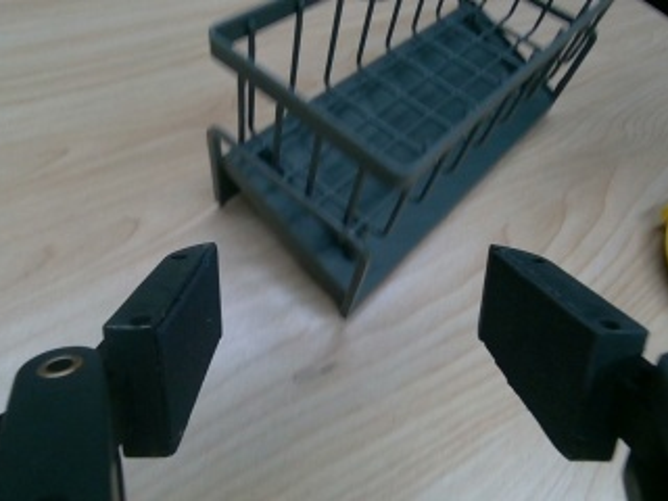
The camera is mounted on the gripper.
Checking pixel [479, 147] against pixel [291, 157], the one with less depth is pixel [291, 157].
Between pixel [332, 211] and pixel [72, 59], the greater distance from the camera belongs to pixel [72, 59].
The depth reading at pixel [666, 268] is 27 centimeters.
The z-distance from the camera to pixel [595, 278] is 26 centimeters.
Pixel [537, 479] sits 20 centimeters from the camera.
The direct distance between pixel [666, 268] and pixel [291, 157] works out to 23 centimeters.
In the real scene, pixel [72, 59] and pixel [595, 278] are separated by 35 centimeters, point to point.
